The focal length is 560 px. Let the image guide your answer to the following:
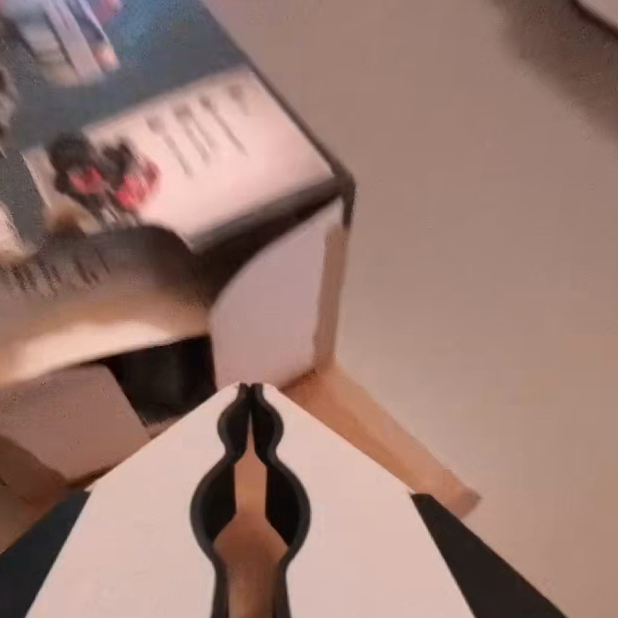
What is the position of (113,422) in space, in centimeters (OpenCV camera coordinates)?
(-6.3, 3.7, 17.1)

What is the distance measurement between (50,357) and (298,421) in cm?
7.3

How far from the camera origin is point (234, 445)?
0.401 ft

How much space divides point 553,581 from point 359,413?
0.302ft

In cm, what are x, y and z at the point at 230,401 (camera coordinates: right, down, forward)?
(-1.7, 2.1, 11.9)

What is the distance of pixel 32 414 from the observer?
151mm

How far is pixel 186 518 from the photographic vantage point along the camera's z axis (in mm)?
82

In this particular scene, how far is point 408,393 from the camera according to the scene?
0.234 metres

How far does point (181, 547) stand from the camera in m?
0.076

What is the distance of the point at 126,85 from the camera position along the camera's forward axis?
0.633 ft

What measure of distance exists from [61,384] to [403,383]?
0.141 m

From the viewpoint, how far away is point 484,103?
344 millimetres

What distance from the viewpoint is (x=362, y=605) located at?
0.225 ft

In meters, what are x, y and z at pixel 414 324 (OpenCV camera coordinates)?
(0.046, 0.009, 0.256)

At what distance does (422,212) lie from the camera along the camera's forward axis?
0.296 metres
